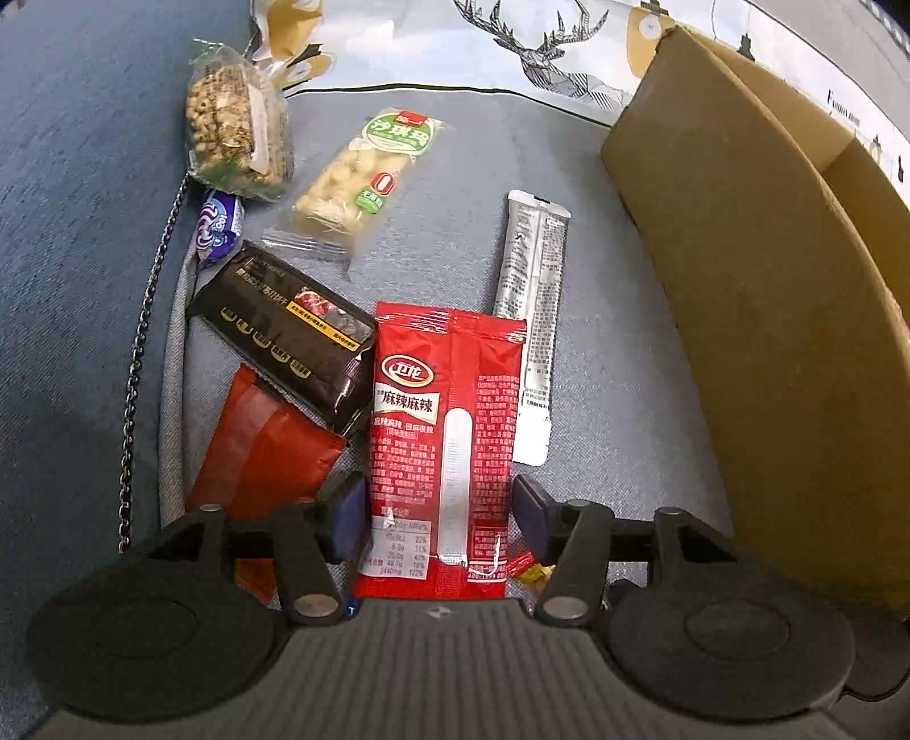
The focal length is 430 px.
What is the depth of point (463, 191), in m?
0.236
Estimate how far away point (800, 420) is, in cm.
14.0
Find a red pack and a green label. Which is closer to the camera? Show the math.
Red pack: at (447, 366), depth ≈ 15.1 cm
Green label: at (387, 134), depth ≈ 21.1 cm
Depths: 15.1 < 21.1
Closer to the camera: red pack
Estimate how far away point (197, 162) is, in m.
0.163
